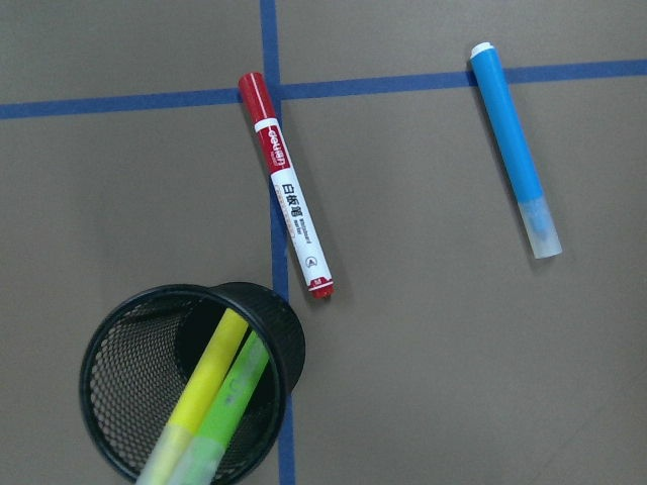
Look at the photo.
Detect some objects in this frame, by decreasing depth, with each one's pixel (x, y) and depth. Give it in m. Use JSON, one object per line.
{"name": "red whiteboard marker", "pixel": [256, 98], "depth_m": 0.276}
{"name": "blue marker", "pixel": [485, 62], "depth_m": 0.271}
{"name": "black mesh pen holder", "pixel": [136, 366], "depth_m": 0.229}
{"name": "yellow marker", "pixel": [204, 382], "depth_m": 0.210}
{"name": "green marker", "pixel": [198, 465], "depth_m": 0.190}

